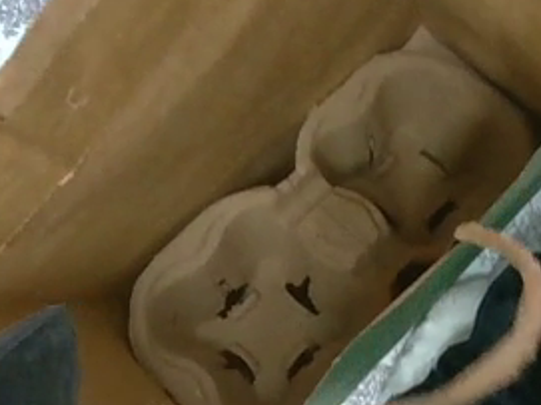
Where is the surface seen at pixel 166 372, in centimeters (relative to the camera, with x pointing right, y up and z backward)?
(-4.4, -7.4, -37.8)

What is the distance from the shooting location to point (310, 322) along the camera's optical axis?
418 millimetres

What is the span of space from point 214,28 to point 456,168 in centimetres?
19.7

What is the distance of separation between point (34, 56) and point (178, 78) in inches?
2.59

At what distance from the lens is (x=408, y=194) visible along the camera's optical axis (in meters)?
0.443

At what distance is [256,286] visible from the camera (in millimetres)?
423

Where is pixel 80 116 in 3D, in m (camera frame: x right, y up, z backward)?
(-0.057, 0.026, -0.266)

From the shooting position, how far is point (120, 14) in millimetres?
245

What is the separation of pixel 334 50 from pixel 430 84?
7.5cm

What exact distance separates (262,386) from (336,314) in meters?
0.049

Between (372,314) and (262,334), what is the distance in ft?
0.180

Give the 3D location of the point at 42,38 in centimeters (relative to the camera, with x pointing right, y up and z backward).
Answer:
(-6.0, 4.4, -23.5)

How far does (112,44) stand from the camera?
252mm

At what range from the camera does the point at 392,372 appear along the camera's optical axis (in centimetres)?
44.3

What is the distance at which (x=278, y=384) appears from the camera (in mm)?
412

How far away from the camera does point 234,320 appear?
42.3 cm

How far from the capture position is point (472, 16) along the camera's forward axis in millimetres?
358

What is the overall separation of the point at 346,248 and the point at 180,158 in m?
0.096
